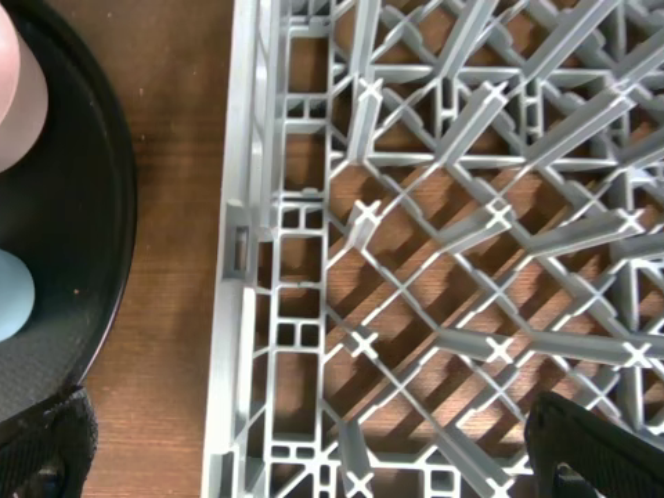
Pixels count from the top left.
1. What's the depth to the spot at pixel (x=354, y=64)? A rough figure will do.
26 centimetres
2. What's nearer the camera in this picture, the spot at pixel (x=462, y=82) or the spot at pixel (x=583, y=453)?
the spot at pixel (x=583, y=453)
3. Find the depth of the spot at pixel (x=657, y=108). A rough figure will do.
28 centimetres
